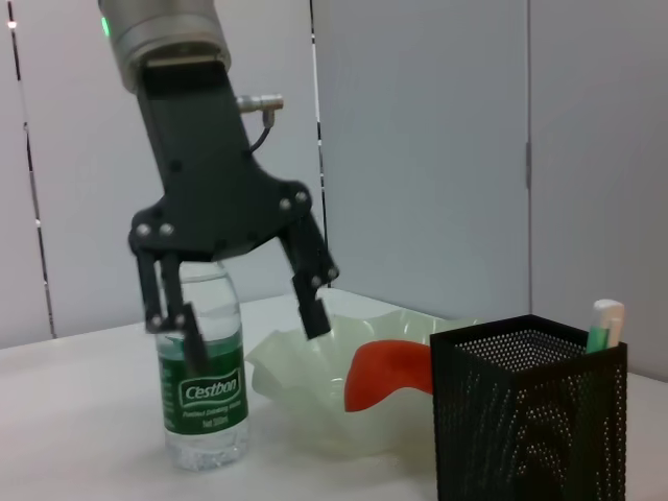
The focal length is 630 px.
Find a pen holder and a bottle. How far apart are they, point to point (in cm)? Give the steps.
Pen holder: pixel (529, 409), depth ≈ 29.0 cm
Bottle: pixel (205, 409), depth ≈ 42.8 cm
Offset across the image ≈ 18.1 cm
Depth offset = 42.8 - 29.0 = 13.8 cm
Total distance = √(offset across the image² + depth offset²) = √(18.1² + 13.8²) = 22.8 cm
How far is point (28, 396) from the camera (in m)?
0.613
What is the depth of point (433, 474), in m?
0.417
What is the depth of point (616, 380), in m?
0.310
